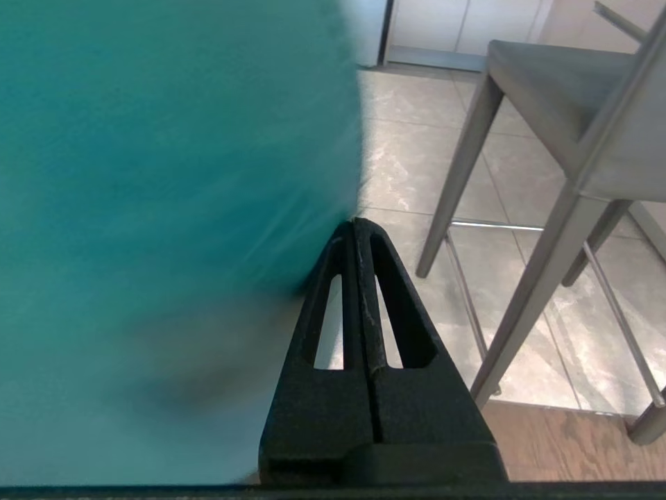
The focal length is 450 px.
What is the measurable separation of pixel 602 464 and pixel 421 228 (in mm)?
723

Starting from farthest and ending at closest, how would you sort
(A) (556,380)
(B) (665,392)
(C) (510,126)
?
1. (C) (510,126)
2. (A) (556,380)
3. (B) (665,392)

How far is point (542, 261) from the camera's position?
2.034ft

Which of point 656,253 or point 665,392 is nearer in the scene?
point 665,392

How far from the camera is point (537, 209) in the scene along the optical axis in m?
1.505

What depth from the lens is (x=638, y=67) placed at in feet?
1.500

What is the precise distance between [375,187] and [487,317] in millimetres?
583

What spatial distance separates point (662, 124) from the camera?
0.477m

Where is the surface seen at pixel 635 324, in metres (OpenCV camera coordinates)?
(0.766, 0.189, 1.156)

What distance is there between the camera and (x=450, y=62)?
2325 millimetres

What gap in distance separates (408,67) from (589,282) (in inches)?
59.99

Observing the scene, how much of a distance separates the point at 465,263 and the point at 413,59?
146.9 centimetres

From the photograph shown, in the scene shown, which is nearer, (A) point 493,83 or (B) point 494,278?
(A) point 493,83

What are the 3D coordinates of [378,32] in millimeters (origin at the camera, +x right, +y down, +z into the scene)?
(213, -1029, 2118)

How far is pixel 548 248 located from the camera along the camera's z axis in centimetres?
60.9

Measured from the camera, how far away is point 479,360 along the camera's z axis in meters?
1.020

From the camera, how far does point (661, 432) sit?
868 mm

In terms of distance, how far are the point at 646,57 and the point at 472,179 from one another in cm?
116.7

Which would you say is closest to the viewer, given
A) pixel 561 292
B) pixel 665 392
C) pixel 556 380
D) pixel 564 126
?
pixel 564 126

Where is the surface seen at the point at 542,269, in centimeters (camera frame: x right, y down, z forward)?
(28.7, 2.7, 62.3)

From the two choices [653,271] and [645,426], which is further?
[653,271]

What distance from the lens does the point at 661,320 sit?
3.866 ft

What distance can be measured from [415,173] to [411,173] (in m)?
0.015
